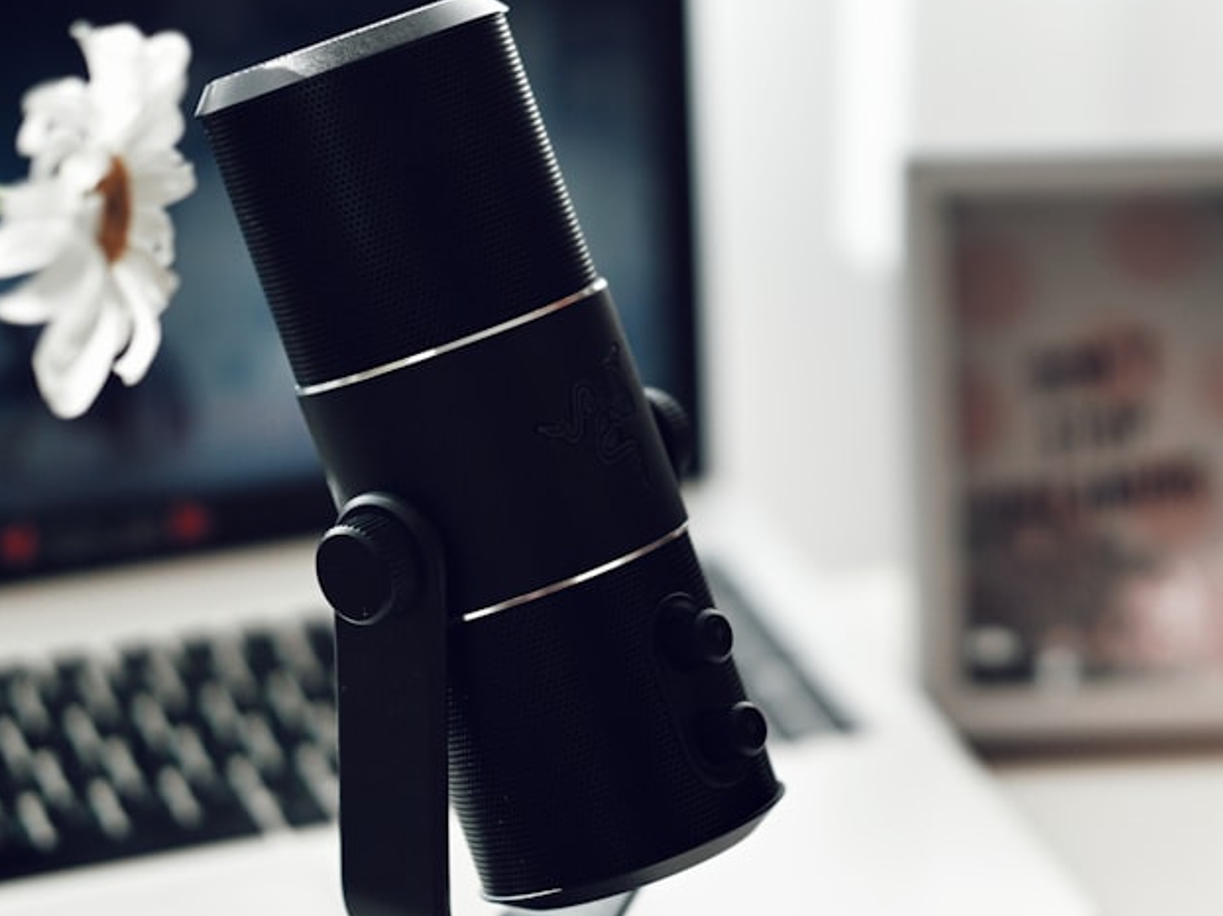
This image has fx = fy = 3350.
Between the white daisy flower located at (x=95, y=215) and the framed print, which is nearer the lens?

white daisy flower

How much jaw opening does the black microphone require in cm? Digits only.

5.8

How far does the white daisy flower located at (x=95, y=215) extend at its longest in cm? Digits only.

7.3

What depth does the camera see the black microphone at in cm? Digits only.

59.6

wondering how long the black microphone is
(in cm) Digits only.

16.0

